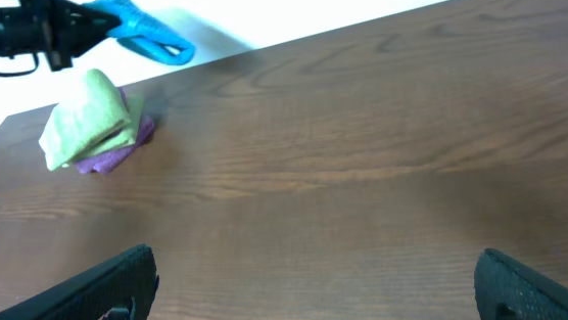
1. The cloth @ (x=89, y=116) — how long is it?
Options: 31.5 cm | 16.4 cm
16.4 cm
